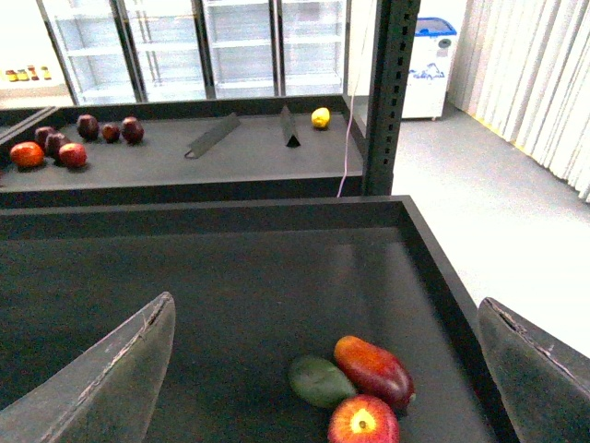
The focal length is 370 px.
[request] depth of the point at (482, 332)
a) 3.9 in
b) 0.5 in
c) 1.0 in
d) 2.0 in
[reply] a
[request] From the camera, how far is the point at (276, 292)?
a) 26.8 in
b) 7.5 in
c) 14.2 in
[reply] a
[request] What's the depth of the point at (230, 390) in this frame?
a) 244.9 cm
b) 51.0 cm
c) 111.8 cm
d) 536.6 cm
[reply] b
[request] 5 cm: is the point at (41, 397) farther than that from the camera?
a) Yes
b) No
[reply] a
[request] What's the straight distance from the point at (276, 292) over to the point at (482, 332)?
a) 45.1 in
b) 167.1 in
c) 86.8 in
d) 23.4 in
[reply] d
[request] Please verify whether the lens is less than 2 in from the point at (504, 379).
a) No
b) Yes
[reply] a
